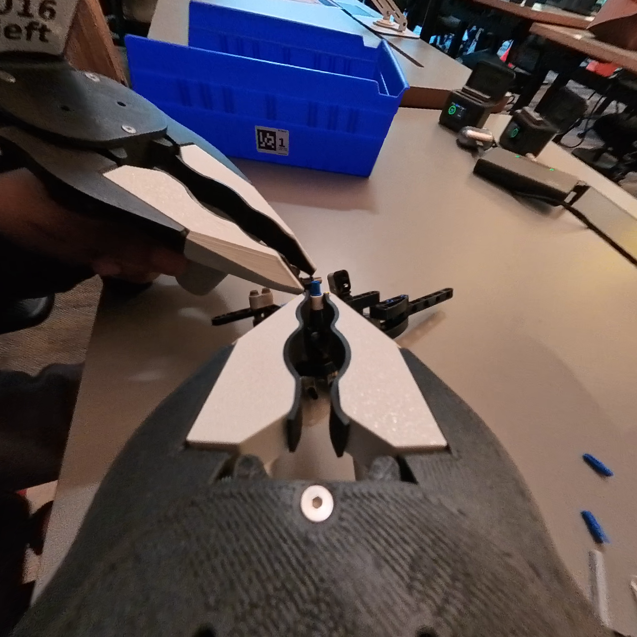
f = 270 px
pixel (165, 314) vs pixel (282, 278) nearer: pixel (282, 278)
pixel (3, 611) distance from viewpoint: 13.5 centimeters
pixel (354, 68) vs pixel (174, 132) closest: pixel (174, 132)
camera-nearest of pixel (236, 232) and pixel (540, 316): pixel (236, 232)
d(pixel (165, 314), pixel (236, 232)): 11.4 centimeters
